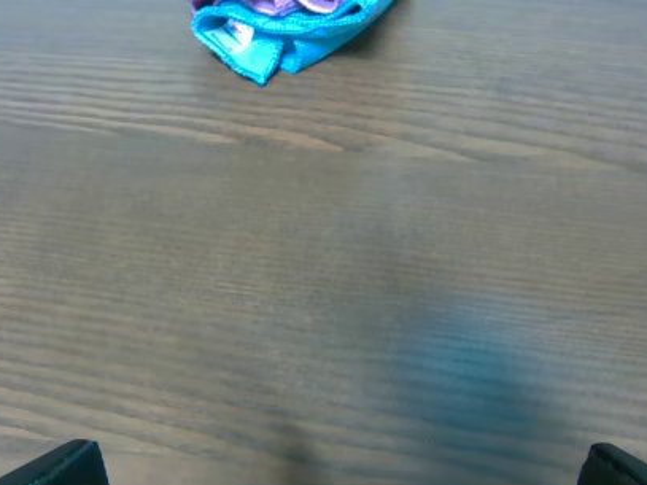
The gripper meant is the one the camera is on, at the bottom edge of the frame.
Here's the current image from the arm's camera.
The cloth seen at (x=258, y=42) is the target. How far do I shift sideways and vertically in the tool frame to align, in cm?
The gripper should go 5.0 cm left and 6.8 cm up.
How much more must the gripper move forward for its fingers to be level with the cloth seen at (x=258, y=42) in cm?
Something like 29.1 cm.
